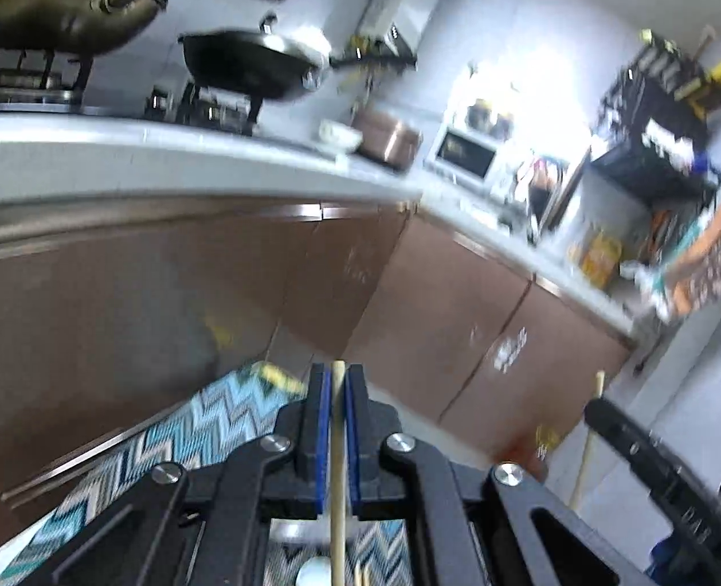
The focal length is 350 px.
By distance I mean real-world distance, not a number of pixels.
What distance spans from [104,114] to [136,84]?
1.795 ft

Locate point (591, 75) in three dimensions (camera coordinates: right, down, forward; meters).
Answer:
(1.127, -1.011, 1.168)

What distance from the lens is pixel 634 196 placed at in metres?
1.201

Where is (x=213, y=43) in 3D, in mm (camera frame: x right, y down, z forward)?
(-253, -440, 465)

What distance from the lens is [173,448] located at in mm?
361

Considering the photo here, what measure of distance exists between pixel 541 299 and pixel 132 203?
1082 mm

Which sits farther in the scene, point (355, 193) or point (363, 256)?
point (363, 256)

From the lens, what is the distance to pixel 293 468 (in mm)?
72

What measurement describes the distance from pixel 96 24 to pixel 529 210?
1.568 meters

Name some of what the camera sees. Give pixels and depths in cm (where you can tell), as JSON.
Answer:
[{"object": "zigzag mat", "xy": [206, 434], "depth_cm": 40.6}, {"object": "wooden chopstick", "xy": [337, 475]}]

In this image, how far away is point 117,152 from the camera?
0.201 meters

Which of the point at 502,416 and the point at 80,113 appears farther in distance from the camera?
the point at 502,416

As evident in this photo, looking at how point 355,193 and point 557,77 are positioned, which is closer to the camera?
point 355,193

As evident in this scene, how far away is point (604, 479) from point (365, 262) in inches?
42.30

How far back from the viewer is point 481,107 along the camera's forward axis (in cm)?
139.7

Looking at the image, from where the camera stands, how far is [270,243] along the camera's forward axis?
0.487 m

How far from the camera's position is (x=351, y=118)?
4.987 feet

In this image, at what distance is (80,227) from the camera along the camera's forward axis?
0.207 metres
